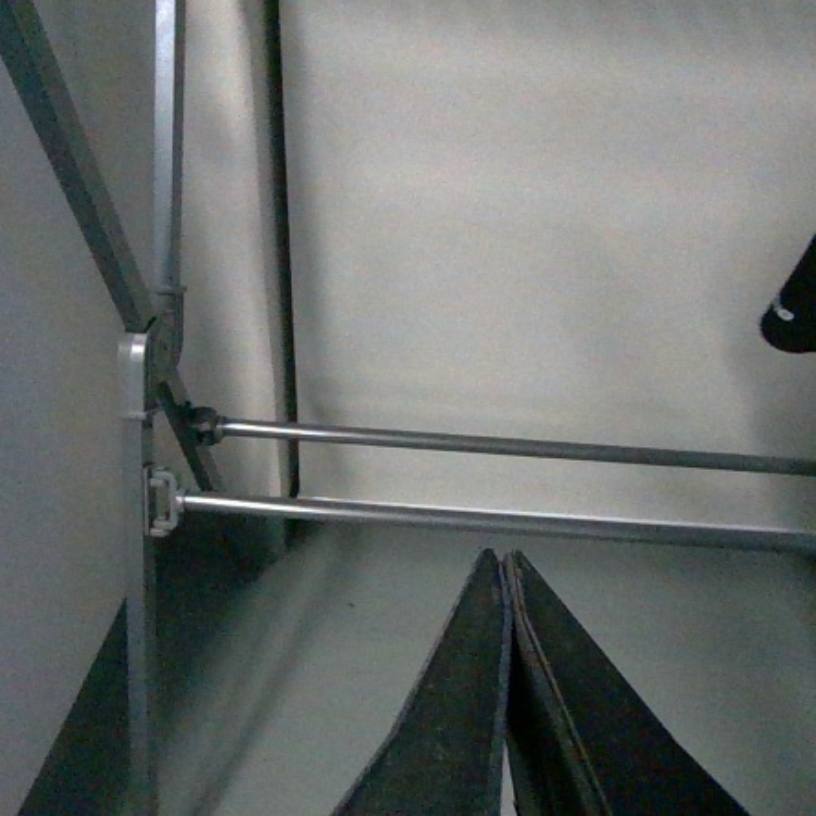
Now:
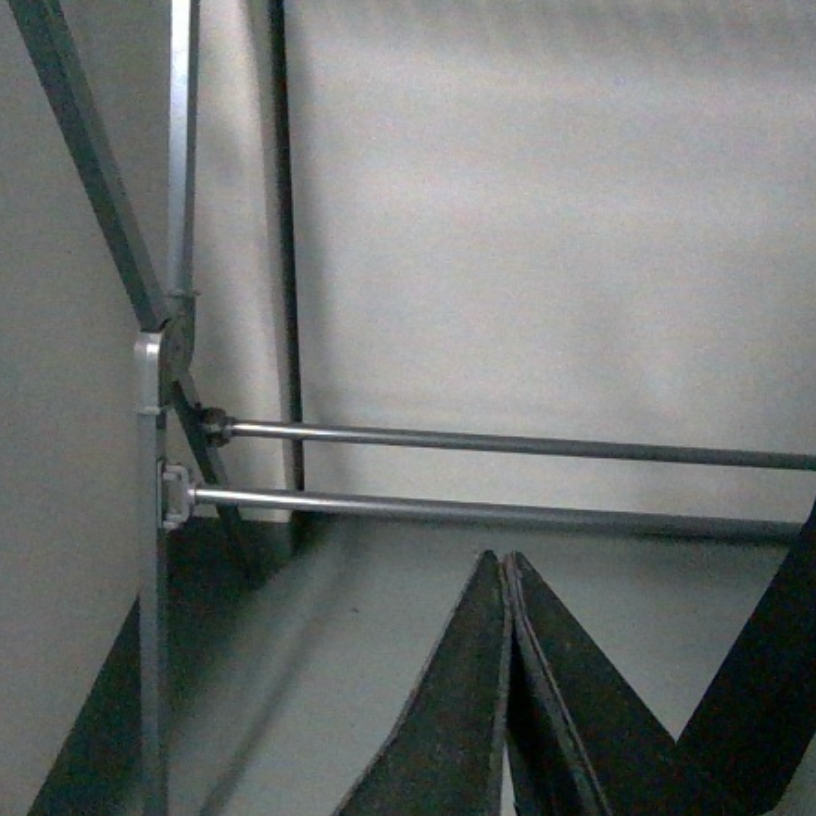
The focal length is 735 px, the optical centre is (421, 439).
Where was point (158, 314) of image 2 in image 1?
[143, 313]
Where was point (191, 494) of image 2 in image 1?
[179, 501]
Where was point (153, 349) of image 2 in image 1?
[138, 350]
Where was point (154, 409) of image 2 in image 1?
[140, 414]
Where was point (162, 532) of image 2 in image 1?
[149, 540]
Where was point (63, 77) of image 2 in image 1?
[37, 67]
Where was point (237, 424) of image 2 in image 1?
[228, 423]
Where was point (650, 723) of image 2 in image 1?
on the gripper
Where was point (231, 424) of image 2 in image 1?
[222, 423]
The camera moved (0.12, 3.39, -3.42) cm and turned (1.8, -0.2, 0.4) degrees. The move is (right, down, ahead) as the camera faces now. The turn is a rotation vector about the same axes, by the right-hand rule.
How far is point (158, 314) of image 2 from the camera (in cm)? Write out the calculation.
Same point in image 1: (143, 313)
Lens distortion: small
Corrected for the turn = (143, 313) rotated by (-1.8, 0.2, -0.4) degrees = (146, 339)
Parallax in y = 339 − 314 = 25 px
Pixels from centre = 339 − 439 = -100 px
Depth = (focal length × move down − pixels from centre × move ahead) / parallax = (735 × 3.39 − (-100) × (-3.42)) / 25 = (2491.65 − 342) / 25 = 2149.65 / 25 = 86.0 cm
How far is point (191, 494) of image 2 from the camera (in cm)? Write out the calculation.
Same point in image 1: (179, 501)
Lens distortion: small
Corrected for the turn = (179, 501) rotated by (-1.8, 0.2, -0.4) degrees = (182, 526)
Parallax in y = 526 − 494 = 32 px
Pixels from centre = 526 − 439 = 87 px
Depth = (focal length × move down − pixels from centre × move ahead) / parallax = (735 × 3.39 − 87 × (-3.42)) / 32 = (2491.65 − (-297.54)) / 32 = 2789.19 / 32 = 87.2 cm
